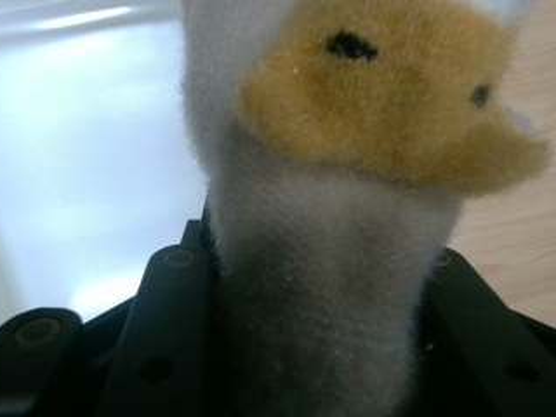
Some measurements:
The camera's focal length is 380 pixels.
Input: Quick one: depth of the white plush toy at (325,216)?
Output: 6.3 centimetres
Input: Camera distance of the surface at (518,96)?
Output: 32.0 centimetres
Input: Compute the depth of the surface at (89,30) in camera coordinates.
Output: 24.3 centimetres
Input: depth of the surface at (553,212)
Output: 34.4 centimetres
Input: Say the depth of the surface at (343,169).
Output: 6.3 centimetres
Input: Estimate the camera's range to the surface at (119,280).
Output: 26.9 centimetres
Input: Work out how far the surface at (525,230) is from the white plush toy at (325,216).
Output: 34.7 centimetres
